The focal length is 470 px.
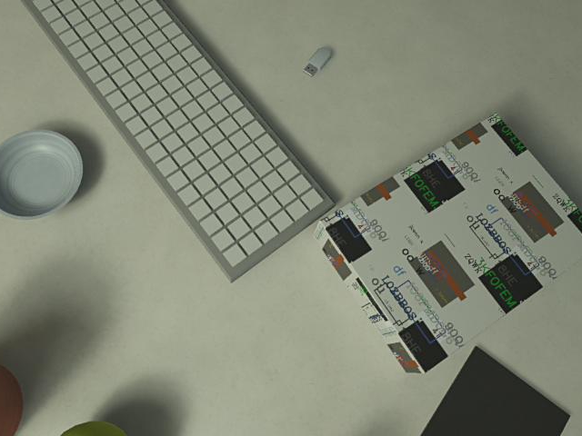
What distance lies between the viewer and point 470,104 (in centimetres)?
53.6

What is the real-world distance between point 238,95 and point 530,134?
32.3 centimetres

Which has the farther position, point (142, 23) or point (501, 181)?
point (142, 23)

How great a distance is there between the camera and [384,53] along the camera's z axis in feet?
1.797

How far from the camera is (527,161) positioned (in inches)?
18.07

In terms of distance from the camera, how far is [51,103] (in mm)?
496

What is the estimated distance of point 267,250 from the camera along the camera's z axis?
451 mm

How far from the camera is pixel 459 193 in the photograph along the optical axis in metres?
0.443

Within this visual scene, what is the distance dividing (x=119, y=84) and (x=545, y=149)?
0.464 m

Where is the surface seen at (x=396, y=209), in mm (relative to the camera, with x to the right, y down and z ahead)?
(95, -8, 433)

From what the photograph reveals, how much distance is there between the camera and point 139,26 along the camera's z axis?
51.4 centimetres

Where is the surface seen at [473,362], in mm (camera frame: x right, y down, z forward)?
(169, 135, 446)

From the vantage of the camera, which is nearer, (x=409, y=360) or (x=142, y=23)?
(x=409, y=360)

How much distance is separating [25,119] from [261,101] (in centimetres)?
25.2

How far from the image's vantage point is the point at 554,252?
43.2cm

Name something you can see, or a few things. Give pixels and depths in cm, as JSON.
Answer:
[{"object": "box", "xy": [455, 242], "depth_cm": 42.8}, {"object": "keyboard", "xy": [187, 126], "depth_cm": 48.1}, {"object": "USB stick", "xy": [317, 61], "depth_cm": 52.9}, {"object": "bowl", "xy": [32, 174], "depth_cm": 46.6}]

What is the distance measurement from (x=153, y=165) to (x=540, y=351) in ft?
1.366

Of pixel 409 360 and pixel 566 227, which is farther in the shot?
pixel 566 227
